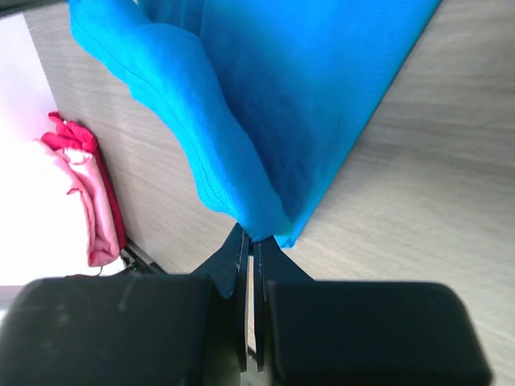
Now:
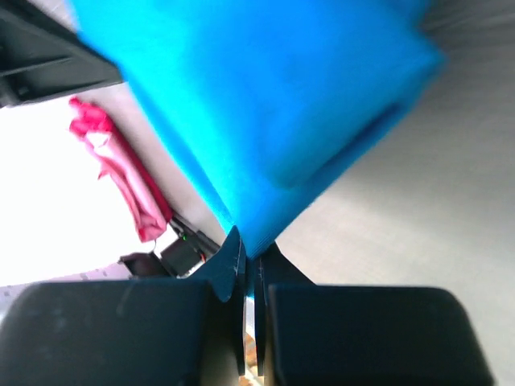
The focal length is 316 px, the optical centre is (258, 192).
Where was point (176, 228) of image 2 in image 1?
[126, 258]
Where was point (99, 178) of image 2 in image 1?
[67, 194]
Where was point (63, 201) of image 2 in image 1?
[5, 210]
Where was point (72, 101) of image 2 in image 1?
[51, 115]
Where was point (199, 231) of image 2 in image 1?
[153, 263]
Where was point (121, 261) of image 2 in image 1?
hidden
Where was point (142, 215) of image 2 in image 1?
[97, 239]
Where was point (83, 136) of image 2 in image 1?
[57, 150]
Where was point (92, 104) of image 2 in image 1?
[79, 123]
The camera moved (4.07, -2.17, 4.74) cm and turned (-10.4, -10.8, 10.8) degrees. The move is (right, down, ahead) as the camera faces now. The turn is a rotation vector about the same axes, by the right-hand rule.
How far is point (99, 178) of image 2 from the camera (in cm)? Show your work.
In image 1: (67, 194)
Lens distortion: small
Corrected for the turn = (67, 194) rotated by (10.4, 10.8, -10.8) degrees = (138, 166)
Shift in x = 138 - 99 = 39 px
Pixels from centre = 138 - 258 = -120 px
Depth = (focal length × move right - pixels from centre × move ahead) / shift = (316 × 4.07 - (-120) × 4.74) / 39 = (1286.12 - (-568.8)) / 39 = 1854.92 / 39 = 47.6 cm
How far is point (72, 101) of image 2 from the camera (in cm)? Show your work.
In image 1: (51, 115)
Lens distortion: small
Corrected for the turn = (51, 115) rotated by (10.4, 10.8, -10.8) degrees = (105, 96)
Shift in x = 105 - 72 = 33 px
Pixels from centre = 105 - 258 = -153 px
Depth = (focal length × move right - pixels from centre × move ahead) / shift = (316 × 4.07 - (-153) × 4.74) / 33 = (1286.12 - (-725.22)) / 33 = 2011.34 / 33 = 60.9 cm
